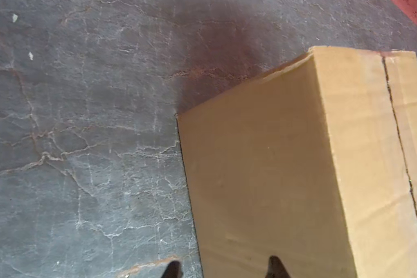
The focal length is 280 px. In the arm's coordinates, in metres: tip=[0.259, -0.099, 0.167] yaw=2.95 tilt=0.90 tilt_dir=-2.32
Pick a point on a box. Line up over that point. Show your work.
Box: pixel (302, 190)
Going straight down, the gripper lands at: (110, 230)
Offset right in the image ~ 0.066 m
Offset up in the image ~ 0.027 m
Image right, in the arm's axes = (cos(yaw), sin(yaw)) = (cos(2.95), sin(2.95)) = (-0.982, 0.190)
Image up, in the arm's axes = (-sin(yaw), cos(yaw)) = (-0.190, -0.982)
Move = offset right * image right + offset up * image up = 0.066 * (-0.982, 0.190) + 0.027 * (-0.190, -0.982) = (-0.070, -0.014) m
Target = tip + move = (0.259, -0.099) + (-0.070, -0.014) = (0.189, -0.113) m
Distance to move = sqrt((-0.070)**2 + (-0.014)**2) = 0.071 m
Already lined up (within 0.02 m)? 0.071 >= 0.02, so no
